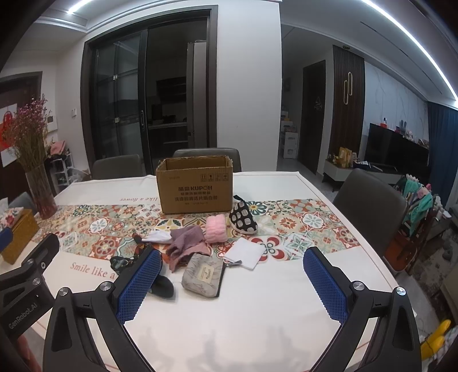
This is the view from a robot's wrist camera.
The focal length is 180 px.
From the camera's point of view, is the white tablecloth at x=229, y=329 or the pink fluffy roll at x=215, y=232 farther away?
The pink fluffy roll
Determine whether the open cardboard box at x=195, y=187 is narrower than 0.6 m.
Yes
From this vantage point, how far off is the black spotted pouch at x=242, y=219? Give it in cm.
47.6 cm
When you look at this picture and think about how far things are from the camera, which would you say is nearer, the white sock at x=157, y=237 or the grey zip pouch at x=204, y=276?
The grey zip pouch
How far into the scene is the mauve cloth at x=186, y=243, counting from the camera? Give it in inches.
16.0 in
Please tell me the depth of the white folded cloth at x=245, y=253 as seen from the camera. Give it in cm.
41.3 cm
